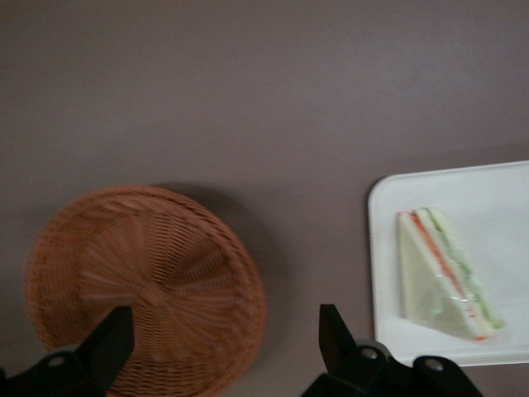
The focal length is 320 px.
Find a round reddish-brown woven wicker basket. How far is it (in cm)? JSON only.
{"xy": [142, 247], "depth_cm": 41.2}
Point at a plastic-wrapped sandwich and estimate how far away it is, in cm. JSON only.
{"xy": [445, 299], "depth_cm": 40.6}
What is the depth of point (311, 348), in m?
0.44
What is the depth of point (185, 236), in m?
0.40
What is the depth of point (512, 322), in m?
0.41
